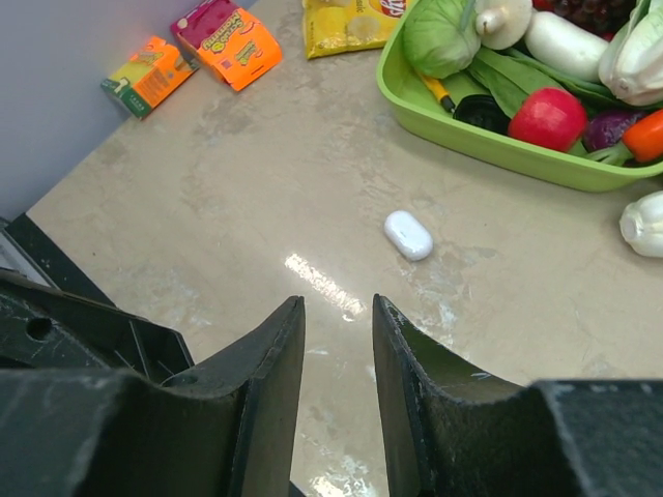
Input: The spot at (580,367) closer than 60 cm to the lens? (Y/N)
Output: Y
